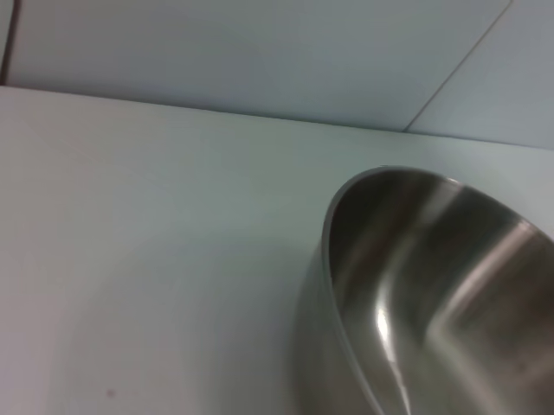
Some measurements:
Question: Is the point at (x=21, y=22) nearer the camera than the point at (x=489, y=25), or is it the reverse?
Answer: point at (x=21, y=22)

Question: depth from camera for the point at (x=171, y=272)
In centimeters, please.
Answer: 28.9

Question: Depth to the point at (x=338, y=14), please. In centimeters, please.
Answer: 40.6

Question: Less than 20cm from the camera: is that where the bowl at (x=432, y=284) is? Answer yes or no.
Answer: no

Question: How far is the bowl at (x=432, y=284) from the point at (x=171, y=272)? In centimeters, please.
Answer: 16.5

